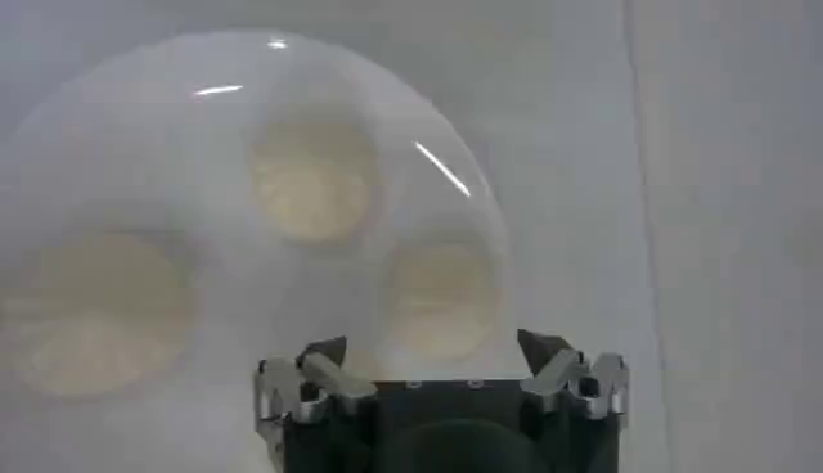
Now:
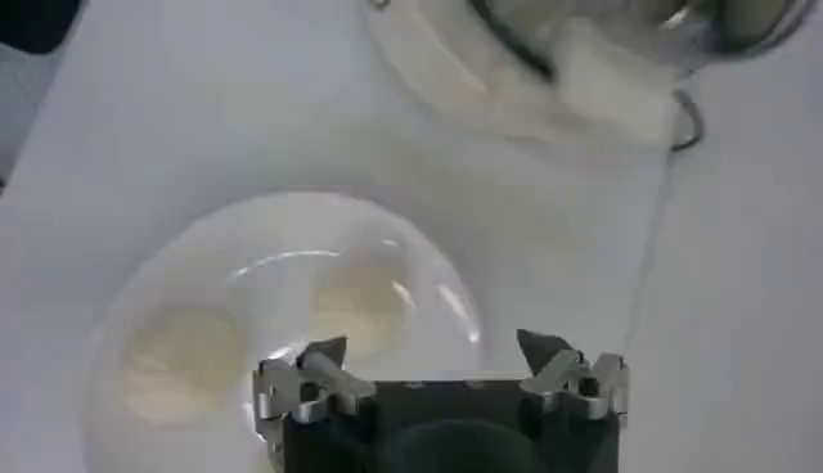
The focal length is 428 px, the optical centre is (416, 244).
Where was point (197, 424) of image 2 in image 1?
[153, 382]
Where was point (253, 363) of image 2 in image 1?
[200, 283]
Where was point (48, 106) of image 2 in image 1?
out of view
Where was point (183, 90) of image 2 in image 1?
out of view
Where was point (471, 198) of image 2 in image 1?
[405, 19]
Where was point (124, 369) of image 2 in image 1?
[10, 338]
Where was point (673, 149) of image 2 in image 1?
out of view
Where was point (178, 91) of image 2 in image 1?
out of view
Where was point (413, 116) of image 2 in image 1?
out of view
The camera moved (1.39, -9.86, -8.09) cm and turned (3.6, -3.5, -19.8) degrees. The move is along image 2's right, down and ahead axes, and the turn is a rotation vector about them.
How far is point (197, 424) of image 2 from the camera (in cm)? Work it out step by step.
In image 1: (153, 382)
Lens distortion: small
Corrected for the turn = (153, 382) rotated by (-3.6, 3.5, 19.8) degrees = (149, 314)
Parallax in y = 314 − 424 = -110 px
Pixels from centre = 314 − 244 = 70 px
Depth = (focal length × move down − pixels from centre × move ahead) / parallax = (428 × (-9.86) − 70 × (-8.09)) / (-110) = (-4220.08 − (-566.3)) / (-110) = -3653.78 / (-110) = 33.2 cm
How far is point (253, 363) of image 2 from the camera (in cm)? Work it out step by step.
In image 1: (200, 283)
Lens distortion: small
Corrected for the turn = (200, 283) rotated by (-3.6, 3.5, 19.8) degrees = (226, 239)
Parallax in y = 239 − 363 = -124 px
Pixels from centre = 239 − 244 = -5 px
Depth = (focal length × move down − pixels from centre × move ahead) / parallax = (428 × (-9.86) − (-5) × (-8.09)) / (-124) = (-4220.08 − 40.45) / (-124) = -4260.53 / (-124) = 34.4 cm
